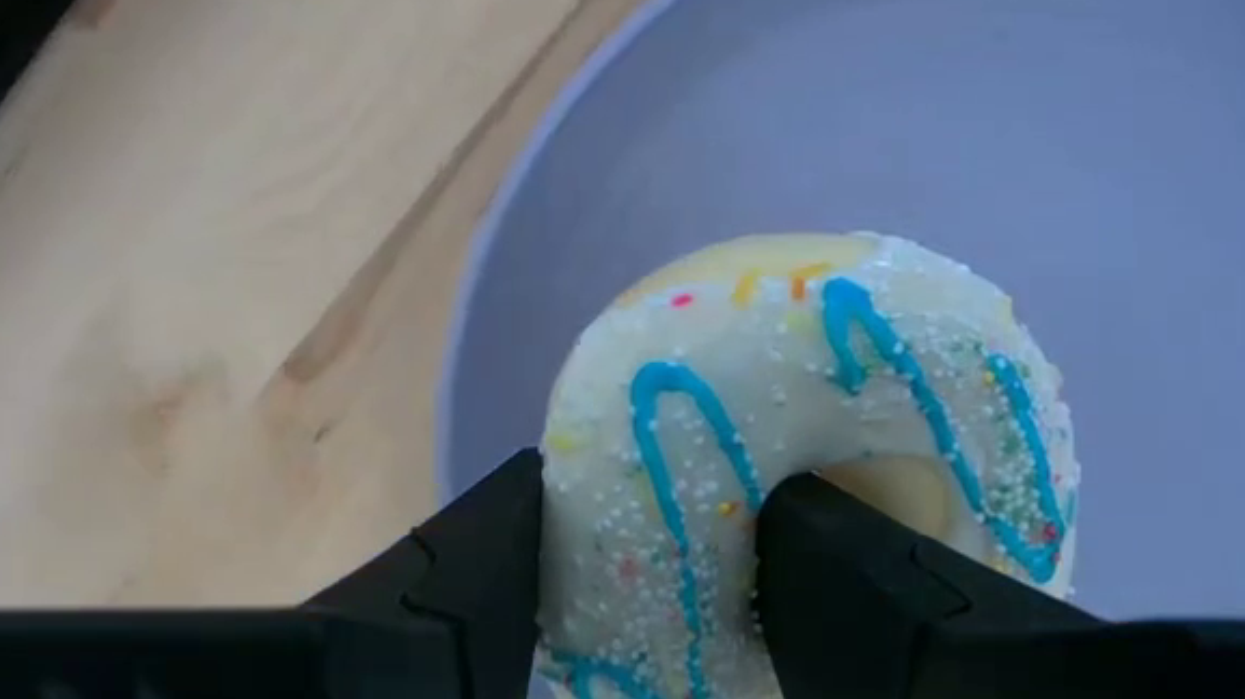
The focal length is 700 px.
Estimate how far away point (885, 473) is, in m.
0.09
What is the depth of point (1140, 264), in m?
0.12
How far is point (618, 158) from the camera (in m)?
0.12
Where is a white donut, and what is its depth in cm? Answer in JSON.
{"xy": [818, 462], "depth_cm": 8.5}
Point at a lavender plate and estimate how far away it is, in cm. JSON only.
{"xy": [1099, 160], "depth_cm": 12.4}
